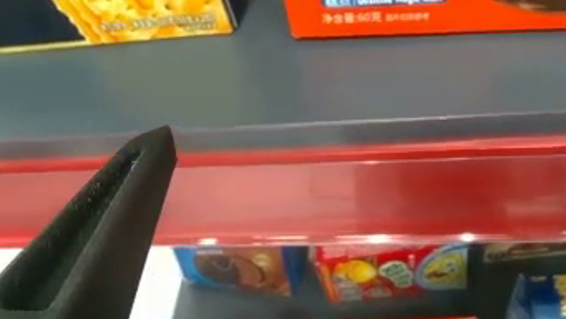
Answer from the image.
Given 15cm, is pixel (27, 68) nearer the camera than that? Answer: No
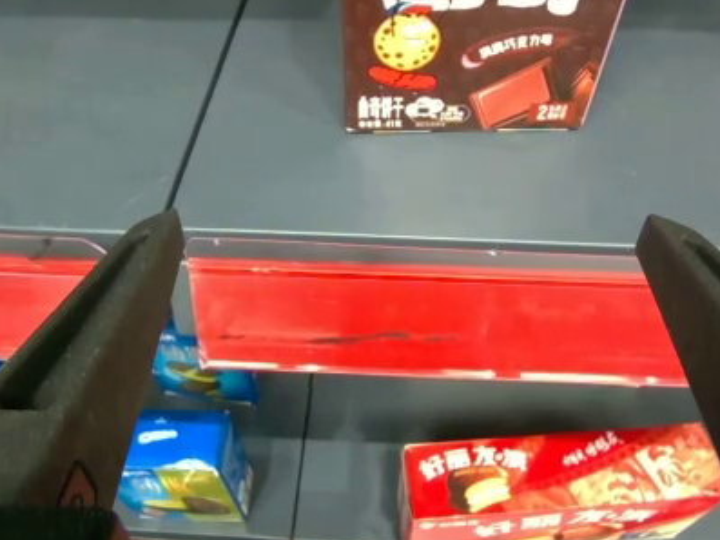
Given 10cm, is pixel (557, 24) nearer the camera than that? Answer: No
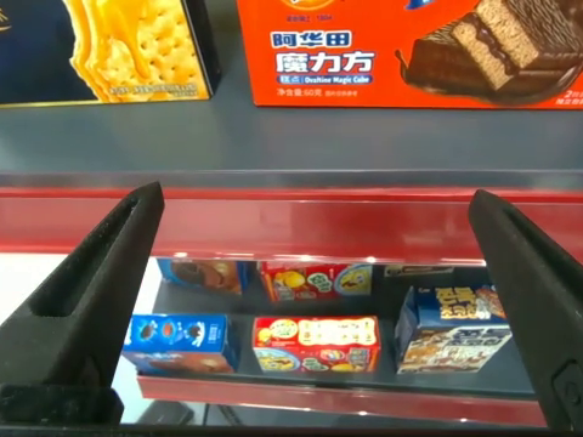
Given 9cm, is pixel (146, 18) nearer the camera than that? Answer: No
